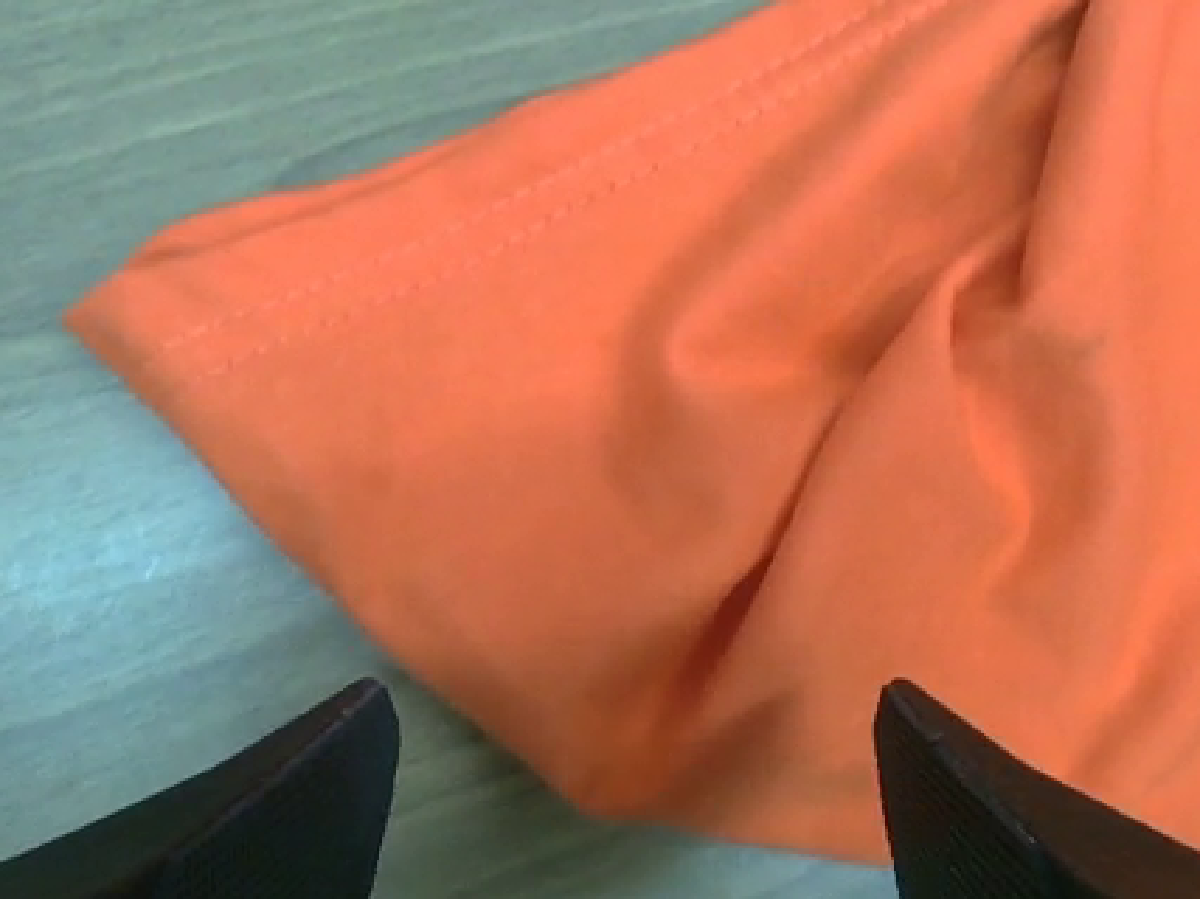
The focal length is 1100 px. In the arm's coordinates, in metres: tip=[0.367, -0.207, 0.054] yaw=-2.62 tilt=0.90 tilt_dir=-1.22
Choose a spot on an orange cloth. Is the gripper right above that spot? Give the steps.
Orange cloth: pixel (1041, 324)
Where the gripper would land: (603, 689)
Error right in the picture ≈ 0.069 m
Error up in the picture ≈ 0.057 m
Picture right, in the arm's axes = (cos(yaw), sin(yaw)) = (cos(-2.62), sin(-2.62)) = (-0.867, -0.498)
Picture up, in the arm's axes = (-sin(yaw), cos(yaw)) = (0.498, -0.867)
Move = error right · picture right + error up · picture up = 0.069 · (-0.867, -0.498) + 0.057 · (0.498, -0.867) = (-0.031, -0.084) m
Target = tip + move = (0.367, -0.207) + (-0.031, -0.084) = (0.336, -0.291) m
Length of the move = √((-0.031)² + (-0.084)²) = 0.090 m
Lined up (within 0.02 m)? 0.090 ≥ 0.02, so no
